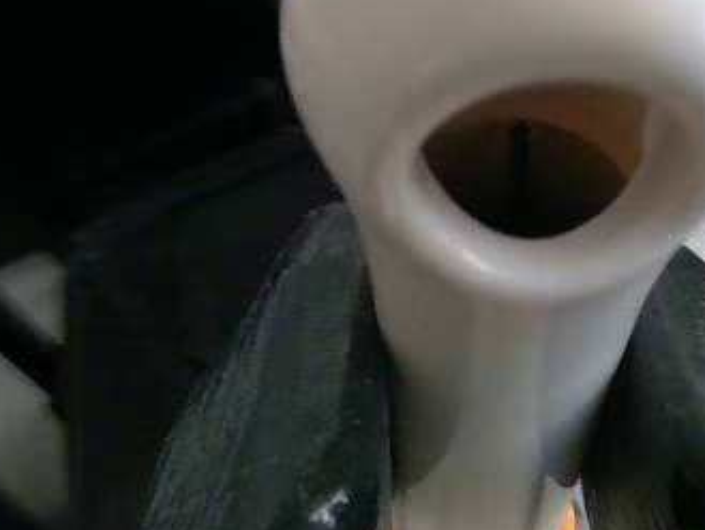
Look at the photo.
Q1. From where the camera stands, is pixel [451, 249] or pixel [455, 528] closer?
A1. The closer one is pixel [451, 249].

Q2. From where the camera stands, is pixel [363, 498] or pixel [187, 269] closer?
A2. The closer one is pixel [363, 498].

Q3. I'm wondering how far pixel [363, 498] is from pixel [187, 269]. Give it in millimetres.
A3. Best guess: 807 mm.

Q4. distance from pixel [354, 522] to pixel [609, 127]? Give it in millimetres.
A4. roughly 32 mm

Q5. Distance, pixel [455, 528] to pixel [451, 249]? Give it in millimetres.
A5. approx 45 mm

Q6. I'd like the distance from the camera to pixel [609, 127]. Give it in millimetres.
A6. The camera is 60 mm from pixel [609, 127].

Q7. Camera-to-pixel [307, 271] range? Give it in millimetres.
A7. It's roughly 75 mm from the lens.

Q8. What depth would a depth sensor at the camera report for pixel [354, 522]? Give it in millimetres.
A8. 59 mm, roughly.

